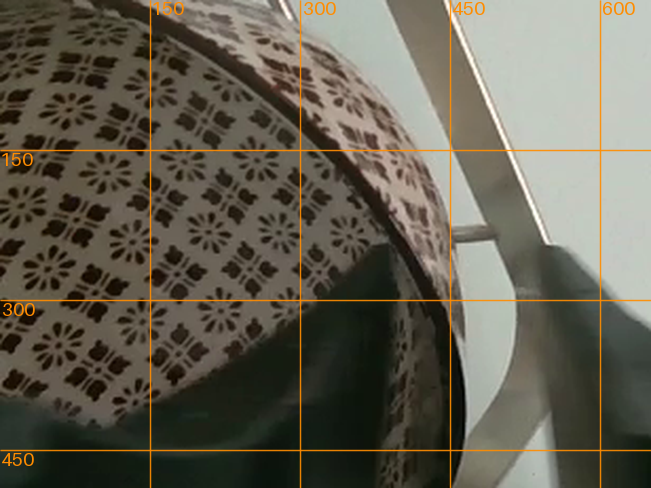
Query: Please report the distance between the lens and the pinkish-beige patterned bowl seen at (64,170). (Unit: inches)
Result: 6.4 inches
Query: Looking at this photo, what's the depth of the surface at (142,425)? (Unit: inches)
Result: 3.2 inches
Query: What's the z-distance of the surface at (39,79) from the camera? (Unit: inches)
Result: 6.0 inches
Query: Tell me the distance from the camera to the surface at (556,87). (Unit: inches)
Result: 13.8 inches
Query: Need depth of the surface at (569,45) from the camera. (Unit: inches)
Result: 14.0 inches
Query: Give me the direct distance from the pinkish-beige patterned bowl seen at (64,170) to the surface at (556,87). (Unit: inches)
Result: 9.7 inches
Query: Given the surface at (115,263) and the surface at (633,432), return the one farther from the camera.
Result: the surface at (115,263)
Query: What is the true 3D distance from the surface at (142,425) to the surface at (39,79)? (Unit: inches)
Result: 3.6 inches
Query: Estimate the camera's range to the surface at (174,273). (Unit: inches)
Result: 6.6 inches
